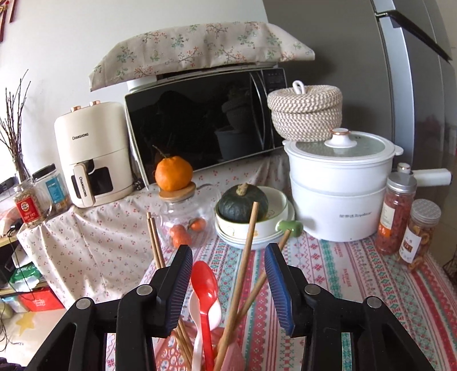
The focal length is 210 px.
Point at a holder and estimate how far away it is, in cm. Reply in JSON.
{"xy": [171, 356], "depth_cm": 19.4}
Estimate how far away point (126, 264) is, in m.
0.612
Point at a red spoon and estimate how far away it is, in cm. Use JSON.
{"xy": [204, 288], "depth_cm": 16.3}
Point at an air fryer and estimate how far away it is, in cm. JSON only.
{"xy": [91, 154], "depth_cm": 48.9}
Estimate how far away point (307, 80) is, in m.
0.689
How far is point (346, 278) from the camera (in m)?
0.299
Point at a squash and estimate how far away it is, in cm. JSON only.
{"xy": [243, 205], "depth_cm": 40.2}
